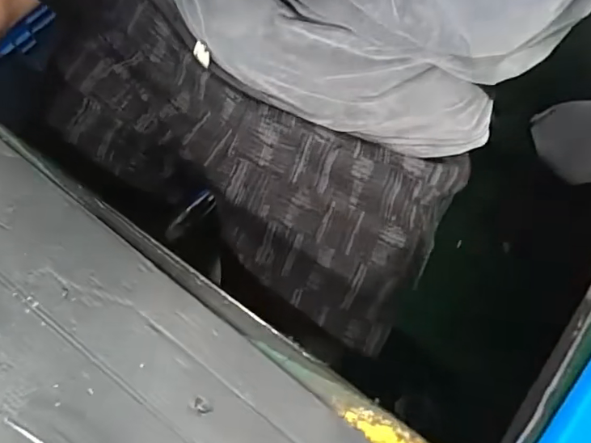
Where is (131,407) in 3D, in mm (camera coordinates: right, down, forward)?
(-99, 110, 281)

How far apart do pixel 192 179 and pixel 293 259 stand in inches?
5.03

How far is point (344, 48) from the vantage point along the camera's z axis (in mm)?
374

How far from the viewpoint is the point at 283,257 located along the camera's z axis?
44.9cm

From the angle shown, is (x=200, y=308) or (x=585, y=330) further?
(x=585, y=330)

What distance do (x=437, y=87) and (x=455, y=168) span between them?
3.73 inches

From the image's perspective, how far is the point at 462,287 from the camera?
123.7cm

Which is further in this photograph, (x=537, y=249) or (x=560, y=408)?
(x=537, y=249)

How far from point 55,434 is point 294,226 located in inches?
9.99

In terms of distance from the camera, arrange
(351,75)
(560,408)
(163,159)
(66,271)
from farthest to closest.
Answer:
(163,159) → (351,75) → (560,408) → (66,271)

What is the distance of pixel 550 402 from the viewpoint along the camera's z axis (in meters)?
0.333

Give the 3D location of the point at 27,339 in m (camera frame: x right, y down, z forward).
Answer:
(-0.164, 0.071, 0.276)

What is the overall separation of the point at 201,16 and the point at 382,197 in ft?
0.720

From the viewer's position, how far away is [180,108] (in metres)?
0.420

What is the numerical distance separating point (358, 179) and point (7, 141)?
11.14 inches

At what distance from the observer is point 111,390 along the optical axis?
281 millimetres

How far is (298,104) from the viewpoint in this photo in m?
0.421

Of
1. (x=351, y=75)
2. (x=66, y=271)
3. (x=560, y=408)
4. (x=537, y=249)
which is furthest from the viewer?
(x=537, y=249)

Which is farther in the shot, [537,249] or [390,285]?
[537,249]

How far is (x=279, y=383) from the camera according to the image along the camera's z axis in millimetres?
301

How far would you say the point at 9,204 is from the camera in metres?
0.288

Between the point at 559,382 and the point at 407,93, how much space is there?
0.231 meters

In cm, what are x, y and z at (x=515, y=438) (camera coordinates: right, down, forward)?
(13.2, 13.4, 33.2)
